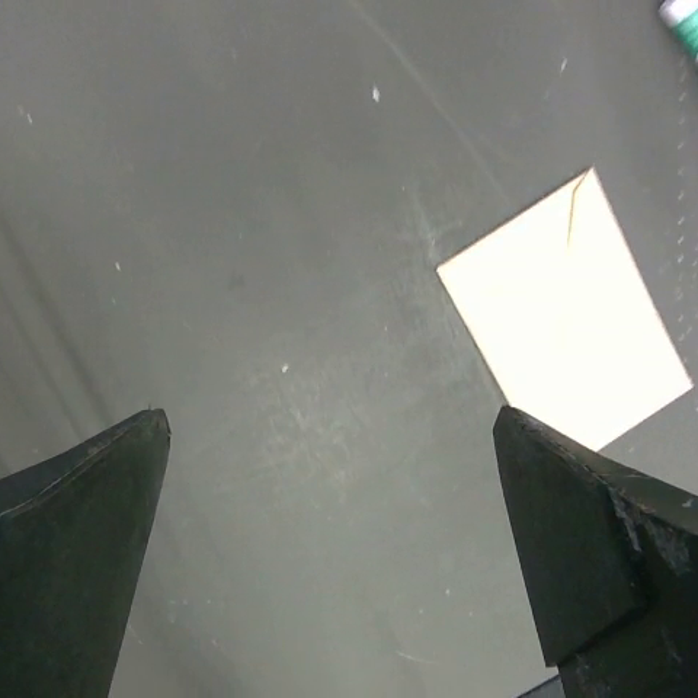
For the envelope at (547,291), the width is 4.4 inches.
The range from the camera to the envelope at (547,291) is 13.6 inches.
